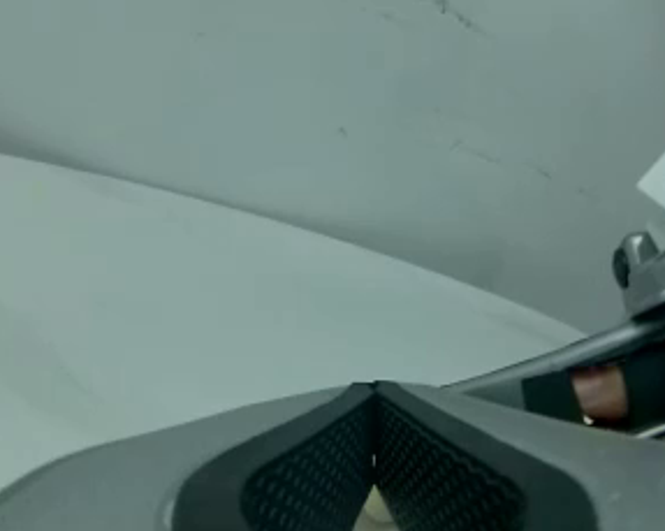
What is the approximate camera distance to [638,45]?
1.333ft

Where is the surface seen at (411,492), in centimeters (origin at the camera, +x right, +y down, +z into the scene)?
(2.0, 6.5, 9.0)

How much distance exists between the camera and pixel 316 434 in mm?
82

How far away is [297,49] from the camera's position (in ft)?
1.111

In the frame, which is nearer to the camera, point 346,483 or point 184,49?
point 346,483

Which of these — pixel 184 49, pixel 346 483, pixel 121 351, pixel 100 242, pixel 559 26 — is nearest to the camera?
pixel 346 483

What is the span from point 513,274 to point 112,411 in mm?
605

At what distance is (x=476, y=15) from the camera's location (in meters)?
0.349

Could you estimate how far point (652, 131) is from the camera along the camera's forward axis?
506 millimetres

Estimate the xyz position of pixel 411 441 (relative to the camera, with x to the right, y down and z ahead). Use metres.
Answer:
(0.020, 0.048, 0.090)

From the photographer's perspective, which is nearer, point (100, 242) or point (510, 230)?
point (100, 242)

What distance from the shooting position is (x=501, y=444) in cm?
6.8

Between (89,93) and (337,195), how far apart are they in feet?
1.012

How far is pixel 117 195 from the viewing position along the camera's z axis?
33.1 centimetres

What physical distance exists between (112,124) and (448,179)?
1.388 ft

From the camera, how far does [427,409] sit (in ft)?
0.303

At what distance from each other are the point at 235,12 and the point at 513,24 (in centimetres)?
35.7

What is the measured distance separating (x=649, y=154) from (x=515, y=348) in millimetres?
602

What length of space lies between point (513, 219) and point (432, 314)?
285mm

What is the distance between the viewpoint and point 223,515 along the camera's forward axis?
0.052 metres

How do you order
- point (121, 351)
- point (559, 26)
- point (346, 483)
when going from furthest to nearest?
point (559, 26) > point (121, 351) > point (346, 483)

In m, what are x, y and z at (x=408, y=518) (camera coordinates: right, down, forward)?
(0.020, 0.075, 0.092)

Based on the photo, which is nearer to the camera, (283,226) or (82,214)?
(82,214)
